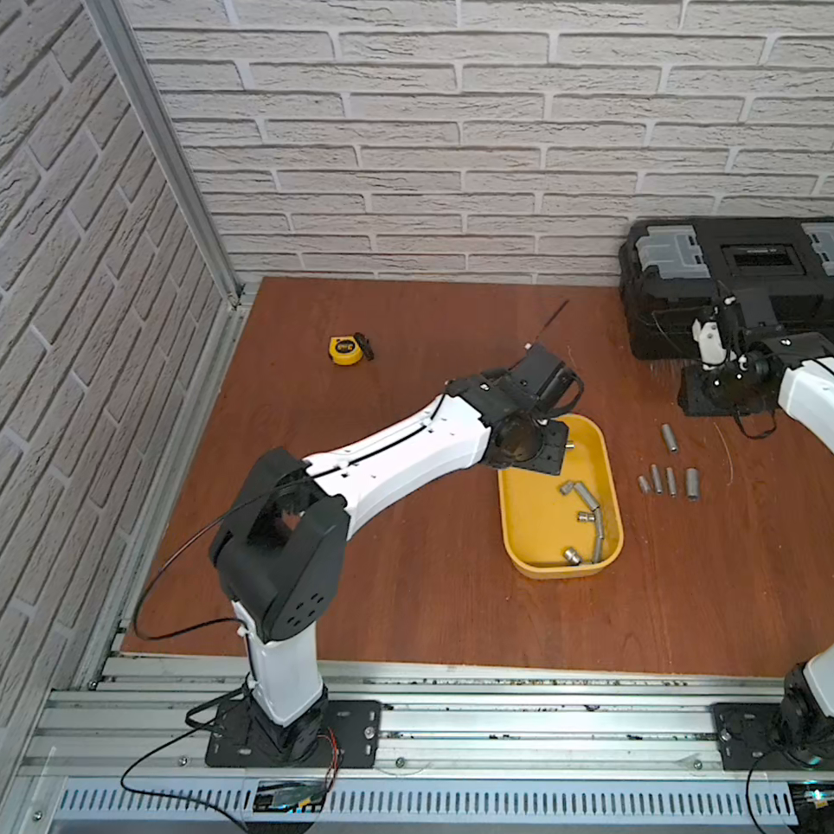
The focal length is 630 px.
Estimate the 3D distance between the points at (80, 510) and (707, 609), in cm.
85.2
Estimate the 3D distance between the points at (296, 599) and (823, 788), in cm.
67.2
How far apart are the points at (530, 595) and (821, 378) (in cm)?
48.8
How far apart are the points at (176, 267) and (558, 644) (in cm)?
85.8
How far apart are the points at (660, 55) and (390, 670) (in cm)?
100.8
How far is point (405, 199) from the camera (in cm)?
111.6
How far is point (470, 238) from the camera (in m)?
1.179
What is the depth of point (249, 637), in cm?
53.5
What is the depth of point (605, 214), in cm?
114.1
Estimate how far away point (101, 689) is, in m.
0.816
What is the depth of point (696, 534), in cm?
93.1
